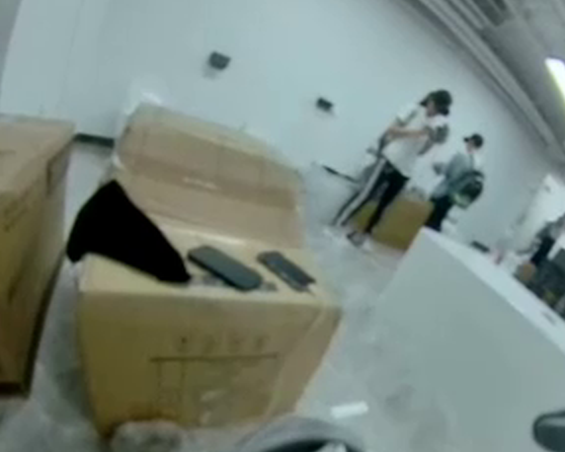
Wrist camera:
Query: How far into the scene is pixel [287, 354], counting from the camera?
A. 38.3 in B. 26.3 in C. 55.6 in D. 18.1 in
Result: B.
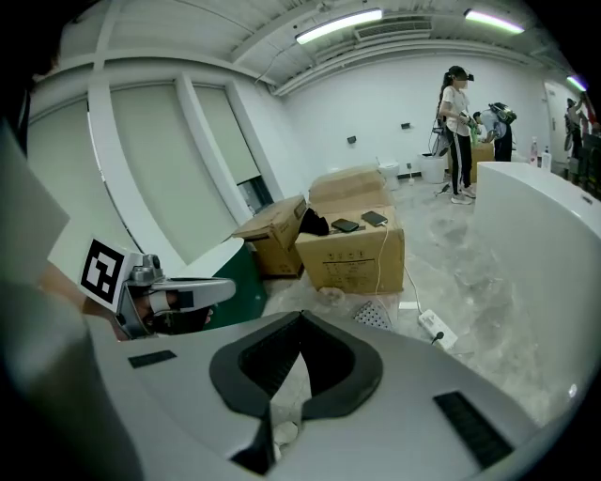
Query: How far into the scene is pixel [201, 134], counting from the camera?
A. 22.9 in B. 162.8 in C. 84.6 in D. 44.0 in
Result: D.
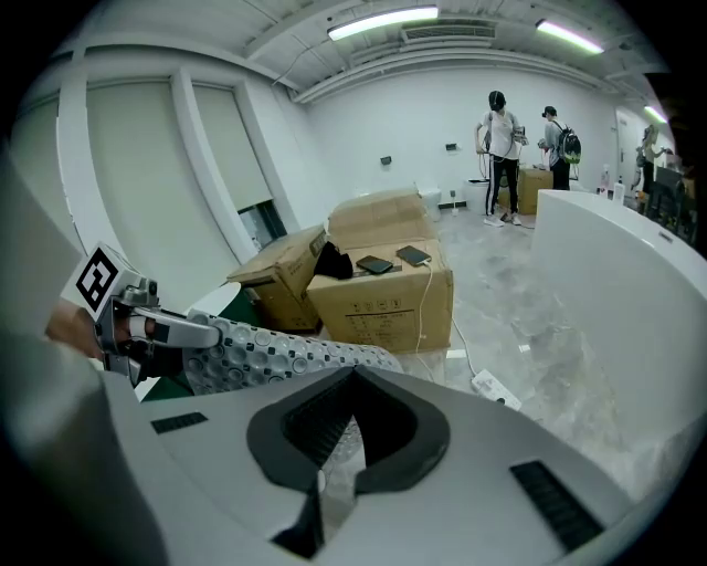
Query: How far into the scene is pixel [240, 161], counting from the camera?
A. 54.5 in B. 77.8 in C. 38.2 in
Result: A.
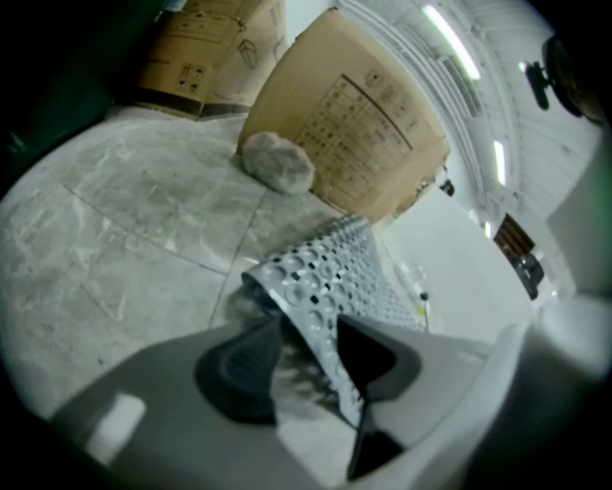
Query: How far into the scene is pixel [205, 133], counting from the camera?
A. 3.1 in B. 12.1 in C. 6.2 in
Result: B.
